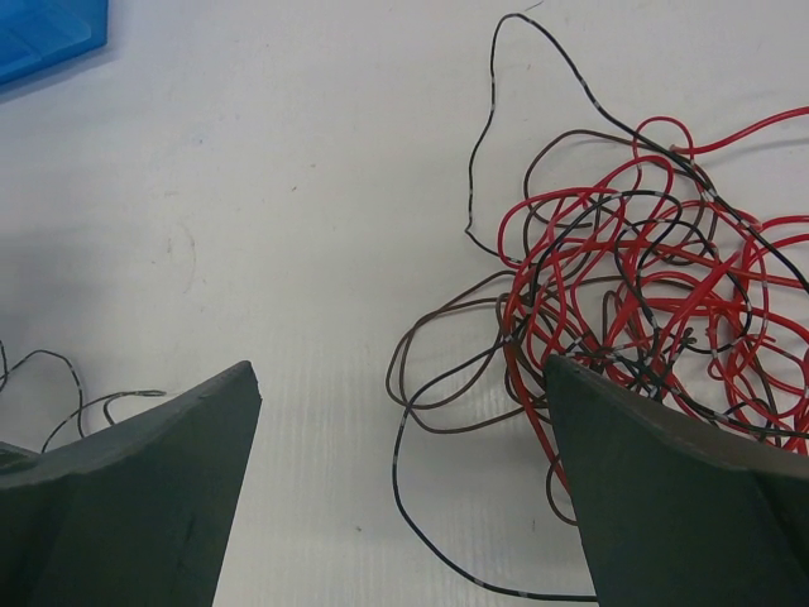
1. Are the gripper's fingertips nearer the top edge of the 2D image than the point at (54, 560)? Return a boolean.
true
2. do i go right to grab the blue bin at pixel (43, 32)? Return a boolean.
false
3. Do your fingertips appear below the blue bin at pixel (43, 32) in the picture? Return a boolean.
true
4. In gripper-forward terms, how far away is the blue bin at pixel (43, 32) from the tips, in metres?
0.250
